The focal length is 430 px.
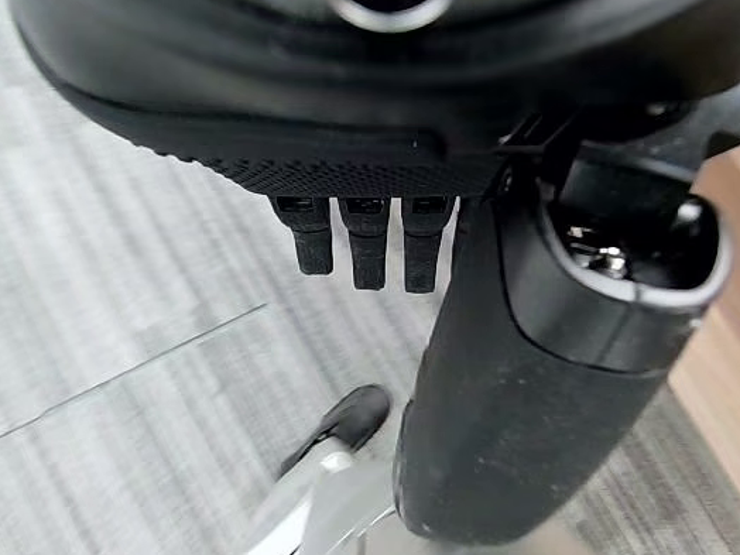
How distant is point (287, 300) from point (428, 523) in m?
0.555

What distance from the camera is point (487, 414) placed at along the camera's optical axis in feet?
0.228

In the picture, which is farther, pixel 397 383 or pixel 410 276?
pixel 397 383

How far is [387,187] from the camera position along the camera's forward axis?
0.274ft

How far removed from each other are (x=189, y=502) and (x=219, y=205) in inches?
15.89

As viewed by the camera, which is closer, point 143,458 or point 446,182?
point 446,182

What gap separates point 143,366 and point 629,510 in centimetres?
72.5

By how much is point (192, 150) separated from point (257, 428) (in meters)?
0.593

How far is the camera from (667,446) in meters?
0.637

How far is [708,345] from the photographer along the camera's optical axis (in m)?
0.596

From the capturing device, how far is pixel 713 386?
58.5 centimetres

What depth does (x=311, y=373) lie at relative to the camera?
621mm

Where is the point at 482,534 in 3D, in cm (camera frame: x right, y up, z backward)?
(2.4, -5.5, -9.0)

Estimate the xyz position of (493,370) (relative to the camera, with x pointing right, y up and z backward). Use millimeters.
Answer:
(19, -14, -65)

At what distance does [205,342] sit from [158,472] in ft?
0.563

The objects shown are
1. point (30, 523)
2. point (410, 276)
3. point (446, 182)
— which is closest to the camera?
point (446, 182)

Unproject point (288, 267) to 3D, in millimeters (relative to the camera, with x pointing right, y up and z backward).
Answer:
(-119, 15, -645)

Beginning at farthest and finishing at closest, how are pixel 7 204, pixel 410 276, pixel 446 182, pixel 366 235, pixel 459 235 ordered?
pixel 7 204
pixel 410 276
pixel 366 235
pixel 459 235
pixel 446 182

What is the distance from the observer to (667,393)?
654mm

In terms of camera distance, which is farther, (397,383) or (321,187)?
(397,383)

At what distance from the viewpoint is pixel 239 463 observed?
1.942ft

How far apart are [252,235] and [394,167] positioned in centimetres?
60.4

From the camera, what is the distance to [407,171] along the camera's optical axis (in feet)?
0.247
